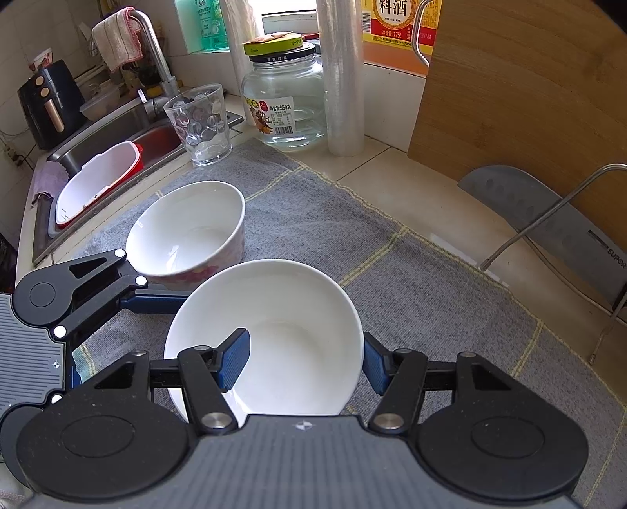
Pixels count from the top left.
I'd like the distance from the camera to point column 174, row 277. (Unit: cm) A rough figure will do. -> 19 cm
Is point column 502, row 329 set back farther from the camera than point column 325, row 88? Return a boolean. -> False
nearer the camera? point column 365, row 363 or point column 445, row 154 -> Point column 365, row 363
